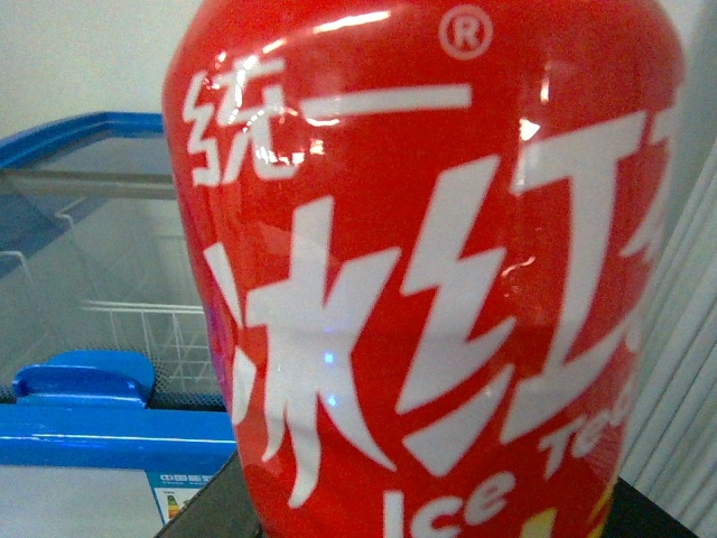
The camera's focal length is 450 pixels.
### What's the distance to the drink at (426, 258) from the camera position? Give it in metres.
~0.065 metres

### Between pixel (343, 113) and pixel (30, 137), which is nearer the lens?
pixel (343, 113)

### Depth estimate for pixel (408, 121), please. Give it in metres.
~0.063 metres

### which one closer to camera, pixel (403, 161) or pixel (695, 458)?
pixel (403, 161)

